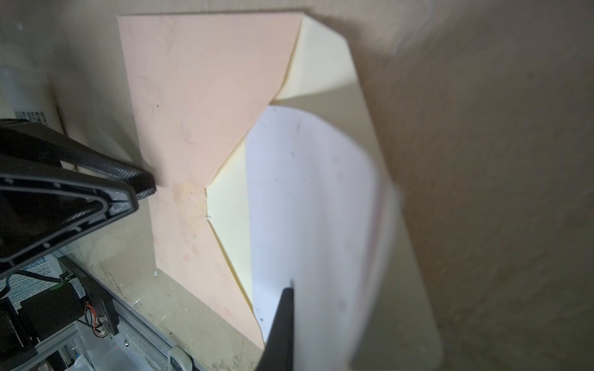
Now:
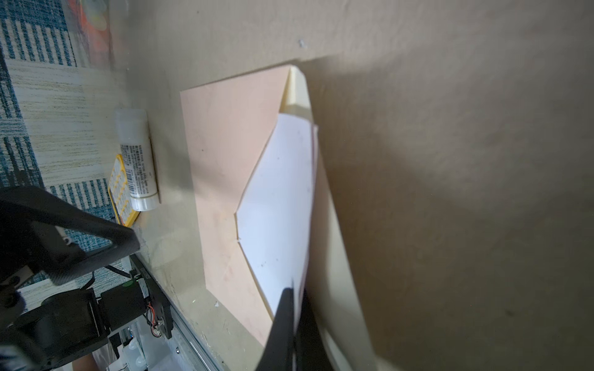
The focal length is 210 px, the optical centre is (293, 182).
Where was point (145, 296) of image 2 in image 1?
[81, 296]
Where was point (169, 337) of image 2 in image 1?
[115, 332]
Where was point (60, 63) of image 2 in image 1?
out of view
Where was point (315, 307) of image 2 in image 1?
moved
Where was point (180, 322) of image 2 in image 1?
[126, 312]
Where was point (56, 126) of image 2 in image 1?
out of view
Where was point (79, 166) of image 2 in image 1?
out of view
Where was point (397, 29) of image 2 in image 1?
out of view
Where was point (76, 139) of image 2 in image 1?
out of view
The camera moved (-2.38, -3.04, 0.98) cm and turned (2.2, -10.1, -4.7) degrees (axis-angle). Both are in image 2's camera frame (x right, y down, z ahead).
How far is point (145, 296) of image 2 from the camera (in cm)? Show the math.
Same point in image 1: (81, 296)
Lens distortion: small, but non-square pixels can throw off triangulation
Depth by eye ≈ 38.0 cm
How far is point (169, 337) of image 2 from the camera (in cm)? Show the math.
Same point in image 1: (115, 332)
Lens distortion: small, but non-square pixels can throw off triangulation
Depth by eye ≈ 33.4 cm
